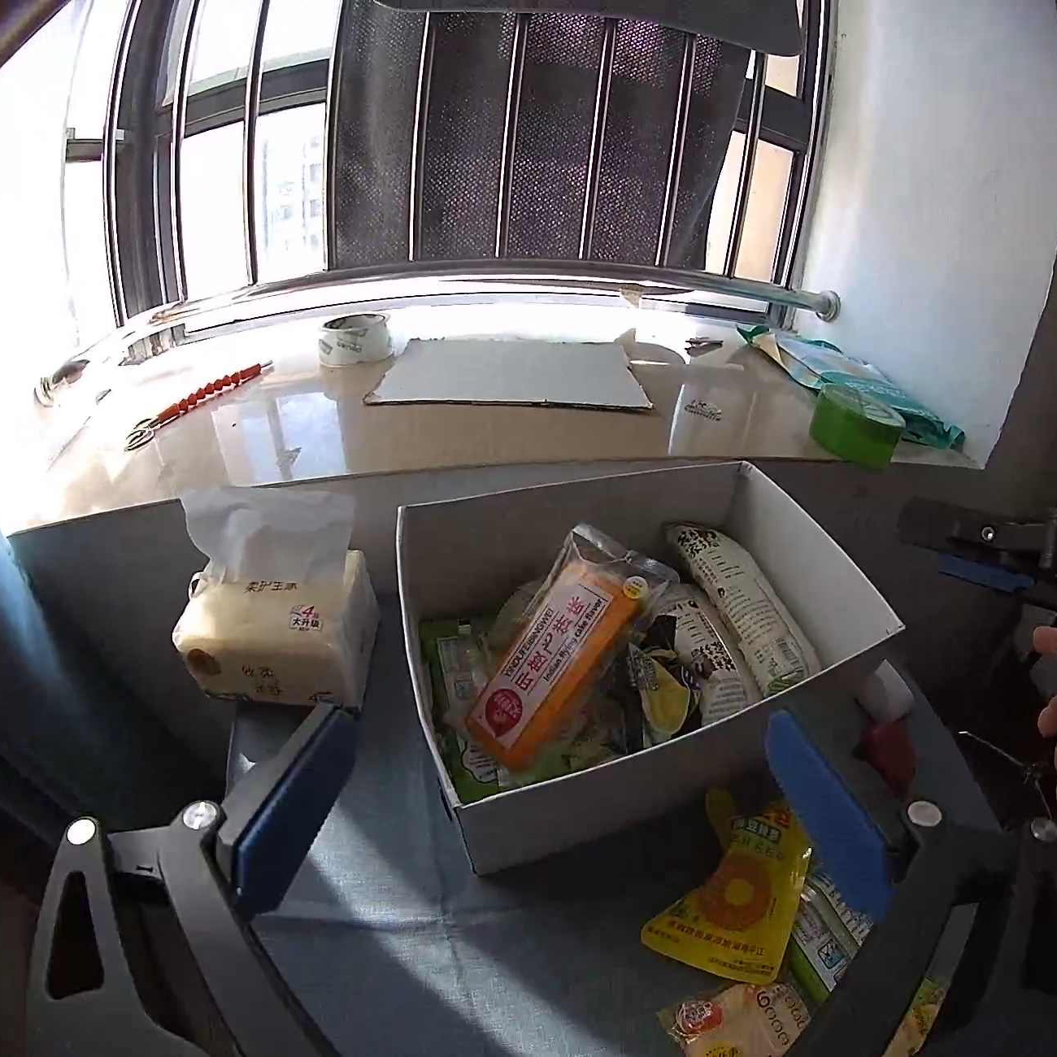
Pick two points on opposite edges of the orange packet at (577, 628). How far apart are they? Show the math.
Real span ≈ 16.5 cm
Edges: (497, 759), (626, 551)
Span in pixels = √((626 − 497)² + (759 − 551)²) = 245 px
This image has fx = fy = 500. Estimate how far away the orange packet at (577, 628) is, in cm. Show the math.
Distance = focal length × real span / span in pixels = 500 × 16.5 / 245 = 33.7 cm
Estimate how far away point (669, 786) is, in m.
0.25
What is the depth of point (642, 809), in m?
0.26
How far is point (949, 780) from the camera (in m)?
0.30
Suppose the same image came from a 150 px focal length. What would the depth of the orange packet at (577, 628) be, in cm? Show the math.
Distance = focal length × real span / span in pixels = 150 × 16.5 / 245 = 10.1 cm
